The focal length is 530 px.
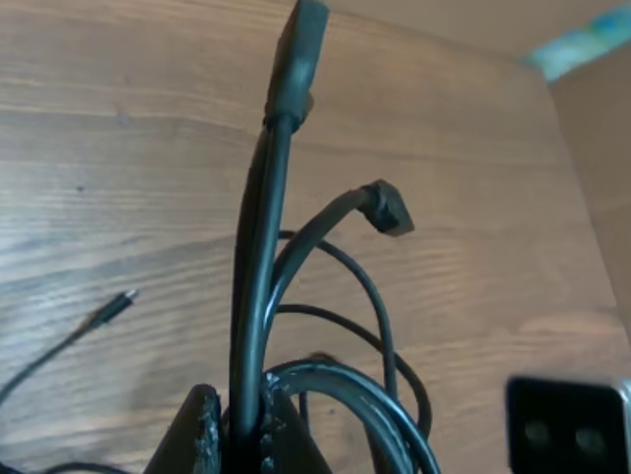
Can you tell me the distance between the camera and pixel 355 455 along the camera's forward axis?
457 millimetres

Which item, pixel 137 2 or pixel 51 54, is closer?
pixel 51 54

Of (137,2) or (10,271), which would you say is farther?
(137,2)

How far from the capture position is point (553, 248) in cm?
75.1

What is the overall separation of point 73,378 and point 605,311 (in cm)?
72.3

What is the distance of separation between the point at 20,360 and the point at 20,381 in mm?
13

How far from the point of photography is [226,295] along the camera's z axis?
418mm

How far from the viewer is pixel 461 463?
1.749 feet

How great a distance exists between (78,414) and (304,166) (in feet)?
0.958

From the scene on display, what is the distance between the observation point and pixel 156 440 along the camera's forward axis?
0.355 meters

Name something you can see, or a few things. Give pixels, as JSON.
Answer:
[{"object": "long plug", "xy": [295, 54]}, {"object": "angled plug", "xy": [384, 212]}]

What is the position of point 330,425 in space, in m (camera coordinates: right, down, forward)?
(0.012, 0.158, 0.449)

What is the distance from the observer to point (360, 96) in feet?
1.916

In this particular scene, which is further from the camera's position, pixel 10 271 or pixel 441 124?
pixel 441 124

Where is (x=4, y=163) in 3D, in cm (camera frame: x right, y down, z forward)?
(-21.2, -5.0, 33.5)

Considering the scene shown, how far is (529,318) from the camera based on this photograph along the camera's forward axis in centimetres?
67.1

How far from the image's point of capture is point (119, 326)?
0.358 metres

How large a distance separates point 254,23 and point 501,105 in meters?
0.408
